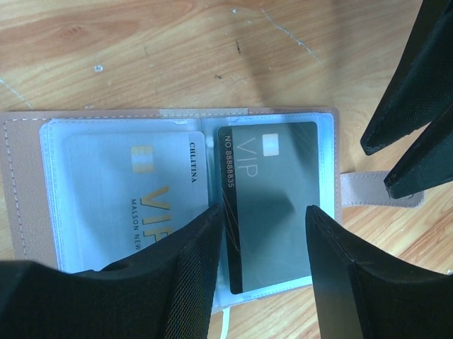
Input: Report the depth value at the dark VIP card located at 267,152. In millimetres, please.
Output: 154 mm
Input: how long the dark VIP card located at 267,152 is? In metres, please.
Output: 0.085 m
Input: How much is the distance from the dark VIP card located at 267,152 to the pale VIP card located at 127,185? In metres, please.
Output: 0.067 m
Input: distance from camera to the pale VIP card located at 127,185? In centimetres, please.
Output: 12.7 cm
